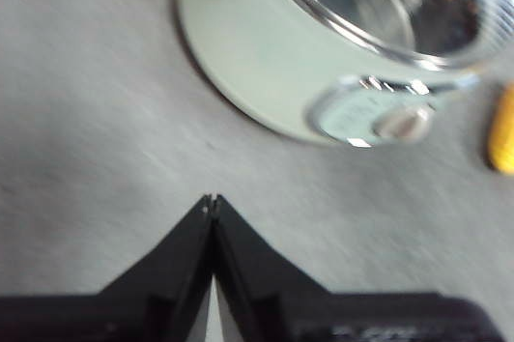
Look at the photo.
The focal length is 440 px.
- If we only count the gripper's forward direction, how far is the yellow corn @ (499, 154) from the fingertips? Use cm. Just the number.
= 27.4
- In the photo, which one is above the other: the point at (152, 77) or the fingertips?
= the point at (152, 77)
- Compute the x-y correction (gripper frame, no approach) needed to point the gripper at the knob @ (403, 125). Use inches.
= 5.3 to the right, 1.5 down
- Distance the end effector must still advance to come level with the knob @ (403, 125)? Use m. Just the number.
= 0.173
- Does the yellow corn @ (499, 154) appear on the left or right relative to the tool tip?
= right
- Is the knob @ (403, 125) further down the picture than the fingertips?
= no
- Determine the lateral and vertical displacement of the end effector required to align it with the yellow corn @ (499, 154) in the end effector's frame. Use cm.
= 27.9 to the right, 10.8 down
